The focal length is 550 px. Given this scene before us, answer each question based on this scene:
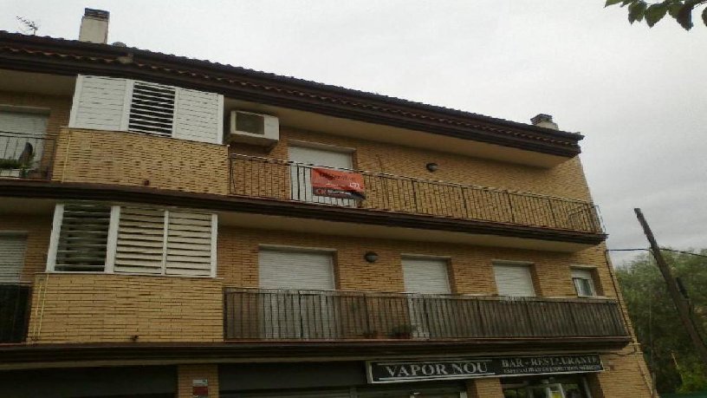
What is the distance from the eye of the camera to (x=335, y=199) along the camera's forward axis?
40.7 ft

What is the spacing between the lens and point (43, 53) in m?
10.4

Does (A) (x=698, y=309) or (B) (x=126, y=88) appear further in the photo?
(A) (x=698, y=309)

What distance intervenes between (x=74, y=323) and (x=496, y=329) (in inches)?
340

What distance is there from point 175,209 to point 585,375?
10829 mm

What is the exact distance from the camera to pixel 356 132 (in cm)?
1380

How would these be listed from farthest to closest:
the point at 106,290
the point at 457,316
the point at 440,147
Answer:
the point at 440,147, the point at 457,316, the point at 106,290

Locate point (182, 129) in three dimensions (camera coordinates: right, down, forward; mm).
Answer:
(-3368, -1364, 10758)

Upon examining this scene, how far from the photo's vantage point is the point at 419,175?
1445cm

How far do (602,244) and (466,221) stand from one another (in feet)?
19.0

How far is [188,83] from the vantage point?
1133 cm

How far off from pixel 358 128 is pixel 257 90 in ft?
9.24

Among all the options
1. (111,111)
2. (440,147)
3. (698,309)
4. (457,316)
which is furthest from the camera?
(698,309)

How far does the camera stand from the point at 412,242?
518 inches

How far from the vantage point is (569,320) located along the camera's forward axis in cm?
1359

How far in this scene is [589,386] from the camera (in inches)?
544

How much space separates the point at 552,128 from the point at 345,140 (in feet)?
24.3

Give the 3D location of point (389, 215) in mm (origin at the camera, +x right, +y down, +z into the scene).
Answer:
(792, 363, 12039)

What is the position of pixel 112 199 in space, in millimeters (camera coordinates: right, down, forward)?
(-4201, 15, 9516)

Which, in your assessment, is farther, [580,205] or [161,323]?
[580,205]

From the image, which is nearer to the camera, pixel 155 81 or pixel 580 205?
pixel 155 81

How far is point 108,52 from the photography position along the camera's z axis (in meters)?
11.0

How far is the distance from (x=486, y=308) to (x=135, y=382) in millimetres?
7621
